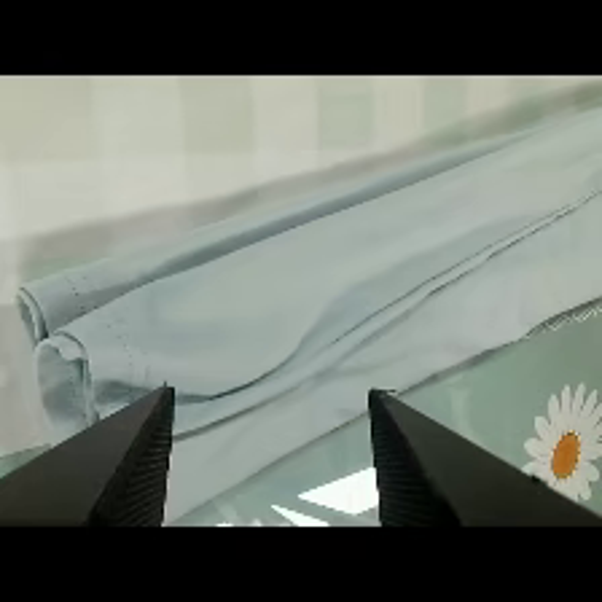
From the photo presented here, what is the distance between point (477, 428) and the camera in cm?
44.4

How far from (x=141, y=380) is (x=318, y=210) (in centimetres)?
12.9

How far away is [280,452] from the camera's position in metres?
0.35

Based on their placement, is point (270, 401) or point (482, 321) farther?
point (482, 321)

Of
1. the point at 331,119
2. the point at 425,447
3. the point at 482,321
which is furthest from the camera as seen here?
the point at 482,321

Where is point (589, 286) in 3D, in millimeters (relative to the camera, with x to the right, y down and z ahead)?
(240, -20, 501)

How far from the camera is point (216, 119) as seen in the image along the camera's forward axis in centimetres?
30.2

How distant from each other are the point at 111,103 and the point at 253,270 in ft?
0.34

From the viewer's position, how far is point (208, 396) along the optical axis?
1.046 ft

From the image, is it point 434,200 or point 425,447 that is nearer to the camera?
point 425,447

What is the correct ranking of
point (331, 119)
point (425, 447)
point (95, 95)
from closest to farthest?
point (425, 447)
point (95, 95)
point (331, 119)

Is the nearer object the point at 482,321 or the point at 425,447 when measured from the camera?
the point at 425,447

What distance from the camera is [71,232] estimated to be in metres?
0.27

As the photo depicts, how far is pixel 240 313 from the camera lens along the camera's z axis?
0.32 m

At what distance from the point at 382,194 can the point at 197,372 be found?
148mm

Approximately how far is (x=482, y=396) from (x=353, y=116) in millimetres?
214

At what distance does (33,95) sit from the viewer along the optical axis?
255 millimetres

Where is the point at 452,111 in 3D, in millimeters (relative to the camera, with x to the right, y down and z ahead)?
(104, -121, 390)

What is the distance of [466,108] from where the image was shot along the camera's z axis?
1.302 ft

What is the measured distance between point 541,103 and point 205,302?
283 millimetres

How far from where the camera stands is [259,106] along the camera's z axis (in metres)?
0.31

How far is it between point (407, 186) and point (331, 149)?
0.196ft

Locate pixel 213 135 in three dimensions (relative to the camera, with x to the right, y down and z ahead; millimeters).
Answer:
(-31, -82, 302)
